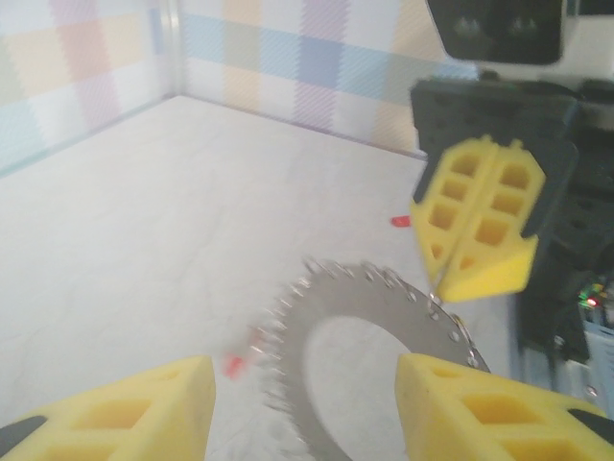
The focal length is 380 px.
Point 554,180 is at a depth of 134 millimeters.
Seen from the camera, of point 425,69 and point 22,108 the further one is point 425,69.
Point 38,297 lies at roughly 392 millimeters from the camera.
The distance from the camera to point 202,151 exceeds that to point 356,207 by 90 millimeters.
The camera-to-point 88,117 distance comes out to 693 millimeters.
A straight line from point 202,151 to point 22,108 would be 277 millimeters long.
